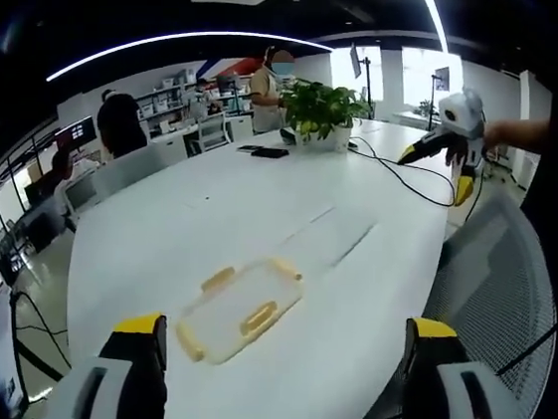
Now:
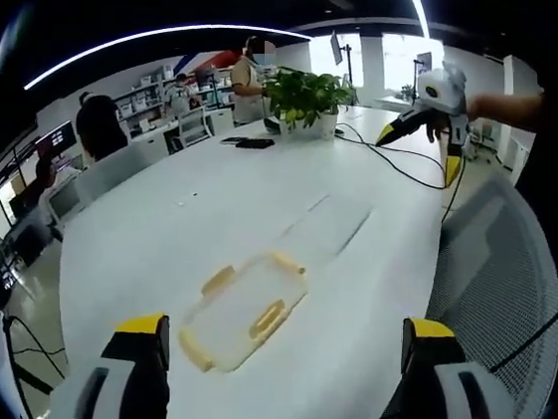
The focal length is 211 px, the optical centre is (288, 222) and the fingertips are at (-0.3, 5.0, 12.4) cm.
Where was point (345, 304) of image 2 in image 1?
[337, 311]
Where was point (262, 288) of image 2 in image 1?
[260, 289]
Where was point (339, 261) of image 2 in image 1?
[337, 271]
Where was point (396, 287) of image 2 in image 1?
[391, 300]
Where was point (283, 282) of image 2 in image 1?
[281, 285]
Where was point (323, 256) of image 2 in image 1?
[321, 265]
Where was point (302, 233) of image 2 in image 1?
[303, 242]
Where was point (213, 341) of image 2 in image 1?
[207, 334]
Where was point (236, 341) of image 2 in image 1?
[227, 337]
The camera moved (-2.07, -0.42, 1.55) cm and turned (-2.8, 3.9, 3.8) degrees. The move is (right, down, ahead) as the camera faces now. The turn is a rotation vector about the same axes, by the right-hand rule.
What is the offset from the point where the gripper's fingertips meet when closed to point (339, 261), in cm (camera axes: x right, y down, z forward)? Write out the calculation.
Same point in image 1: (337, 271)
Lens distortion: small
With the camera's turn undone = (337, 271) rotated by (2.8, -3.9, -3.8) degrees = (324, 257)
Disparity in x = 324 - 339 = -15 px
Pixels from centre = 324 - 288 = 36 px
Depth = (focal length * move right - pixels from centre * move ahead) / disparity = (211 * (-2.07) - 36 * 1.55) / (-15) = (-436.77 - 55.8) / (-15) = -492.57 / (-15) = 32.8 cm
Right of the camera ≈ 8.3 cm
Down from the camera ≈ 6.2 cm
Offset = (right, down, depth) - fingertips = (8.3, 6.2, 32.8) - (-0.3, 5.0, 12.4) = (8.6, 1.2, 20.4) cm
Between the fingers? no
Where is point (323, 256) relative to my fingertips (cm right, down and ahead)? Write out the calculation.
Same point in image 1: (321, 265)
Lens distortion: too large to triangulate
Depth by eye ≈ 33.3 cm
Right of the camera ≈ 5.7 cm
Down from the camera ≈ 5.4 cm
Offset = (right, down, depth) - fingertips = (5.7, 5.4, 33.3) - (-0.3, 5.0, 12.4) = (6.0, 0.4, 20.9) cm
Between the fingers? no
